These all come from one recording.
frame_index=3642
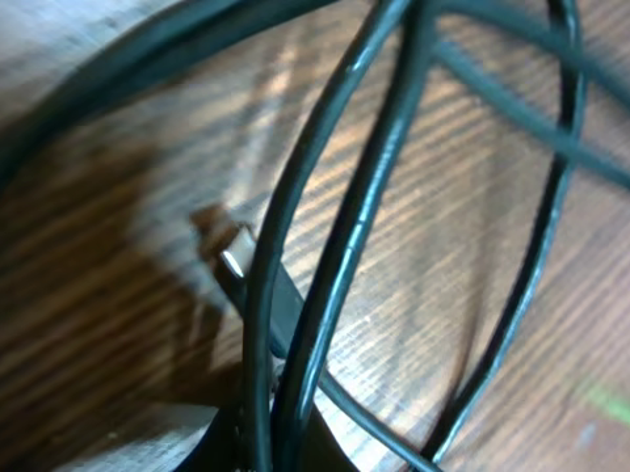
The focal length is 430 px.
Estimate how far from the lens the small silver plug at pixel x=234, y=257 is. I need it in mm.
83

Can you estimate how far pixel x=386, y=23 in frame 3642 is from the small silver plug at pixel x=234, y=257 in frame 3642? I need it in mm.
56

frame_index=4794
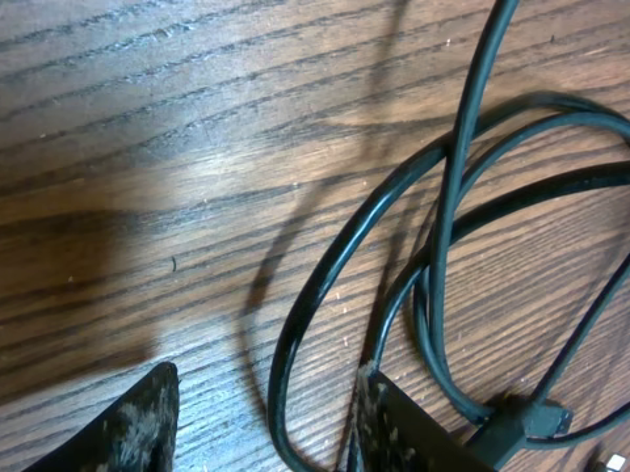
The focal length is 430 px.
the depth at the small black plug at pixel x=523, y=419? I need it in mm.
164

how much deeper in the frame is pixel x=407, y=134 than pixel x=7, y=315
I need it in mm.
41

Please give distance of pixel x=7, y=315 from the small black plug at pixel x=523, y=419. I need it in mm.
171

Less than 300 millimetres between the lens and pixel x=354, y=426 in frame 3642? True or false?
True

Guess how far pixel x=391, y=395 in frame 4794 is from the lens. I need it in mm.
77

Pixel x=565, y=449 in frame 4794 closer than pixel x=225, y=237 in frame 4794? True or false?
False

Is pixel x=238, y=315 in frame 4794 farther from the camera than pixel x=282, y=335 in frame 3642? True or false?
True

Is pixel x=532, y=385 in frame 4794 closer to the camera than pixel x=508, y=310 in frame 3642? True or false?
False

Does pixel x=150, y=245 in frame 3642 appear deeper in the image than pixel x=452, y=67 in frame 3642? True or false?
False

